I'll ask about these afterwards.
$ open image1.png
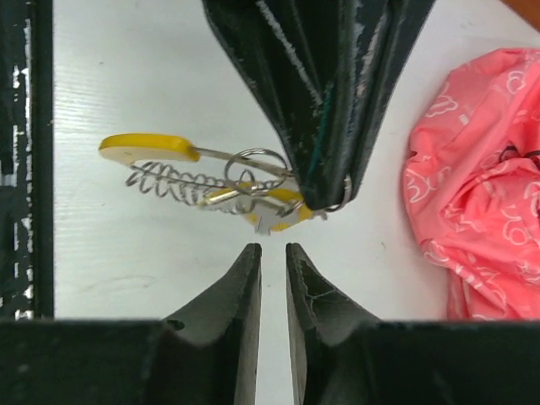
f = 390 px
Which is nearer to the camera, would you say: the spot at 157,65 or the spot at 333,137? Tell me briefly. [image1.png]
The nearer one is the spot at 333,137.

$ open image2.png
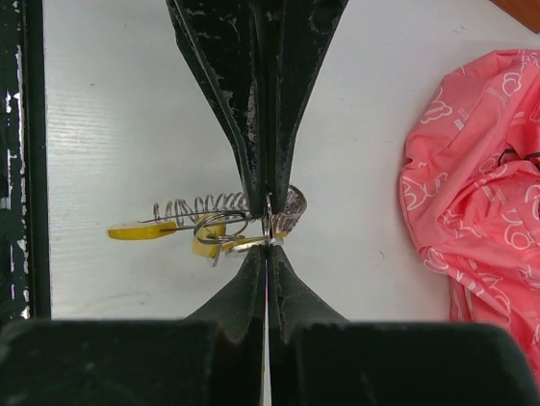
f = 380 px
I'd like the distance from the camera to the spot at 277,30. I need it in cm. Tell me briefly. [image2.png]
Roughly 9.6 centimeters.

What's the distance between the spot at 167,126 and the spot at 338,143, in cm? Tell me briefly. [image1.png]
It comes to 24.3 centimeters.

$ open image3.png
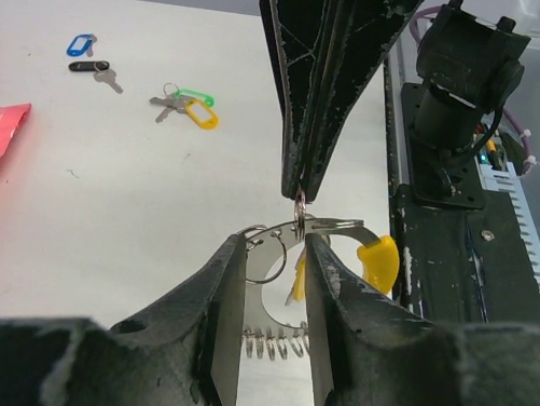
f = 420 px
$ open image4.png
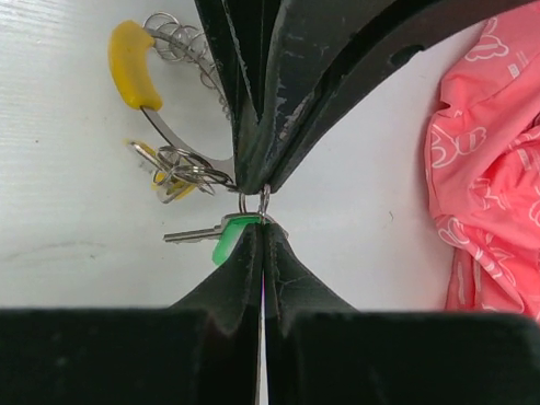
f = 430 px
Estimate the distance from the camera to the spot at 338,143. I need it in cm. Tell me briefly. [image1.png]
The spot at 338,143 sits about 11.4 centimeters away.

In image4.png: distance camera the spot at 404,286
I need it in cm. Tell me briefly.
39.3 centimeters from the camera.

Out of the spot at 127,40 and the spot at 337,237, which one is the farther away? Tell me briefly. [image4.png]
I think the spot at 337,237.

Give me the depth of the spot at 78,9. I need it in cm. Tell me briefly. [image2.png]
I'd estimate 30.0 centimeters.

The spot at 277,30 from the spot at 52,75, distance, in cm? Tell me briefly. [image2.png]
Roughly 26.3 centimeters.

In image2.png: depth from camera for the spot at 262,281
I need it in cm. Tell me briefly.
It's 10.4 centimeters away.

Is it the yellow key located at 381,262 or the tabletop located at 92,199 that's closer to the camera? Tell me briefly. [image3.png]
The yellow key is nearer.

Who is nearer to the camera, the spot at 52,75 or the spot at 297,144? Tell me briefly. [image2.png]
The spot at 52,75 is in front.

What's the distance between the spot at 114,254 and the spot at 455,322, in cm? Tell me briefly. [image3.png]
Roughly 28.2 centimeters.

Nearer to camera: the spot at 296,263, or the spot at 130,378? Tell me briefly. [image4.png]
The spot at 130,378, I think.

